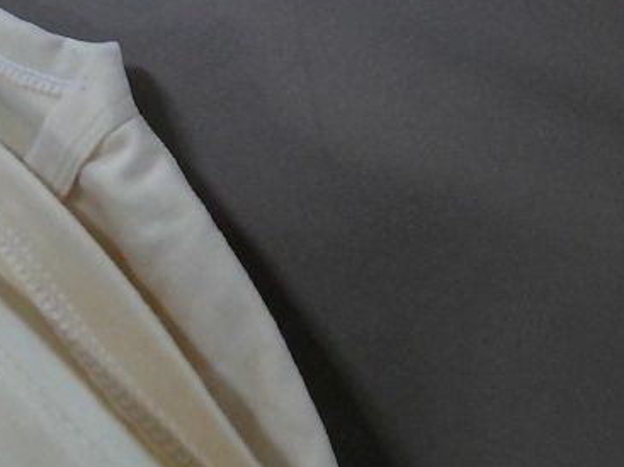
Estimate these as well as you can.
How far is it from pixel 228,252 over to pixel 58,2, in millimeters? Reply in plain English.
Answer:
My estimate is 86mm.
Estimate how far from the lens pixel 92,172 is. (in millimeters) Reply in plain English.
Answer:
Around 207mm.
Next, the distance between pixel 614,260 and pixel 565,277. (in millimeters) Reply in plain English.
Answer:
~11mm
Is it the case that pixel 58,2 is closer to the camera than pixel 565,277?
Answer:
no
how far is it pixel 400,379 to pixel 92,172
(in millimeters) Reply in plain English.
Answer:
Straight line: 96mm.
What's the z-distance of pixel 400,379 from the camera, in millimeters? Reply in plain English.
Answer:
Somewhere near 191mm.
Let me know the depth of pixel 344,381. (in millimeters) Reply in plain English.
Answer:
About 194mm.
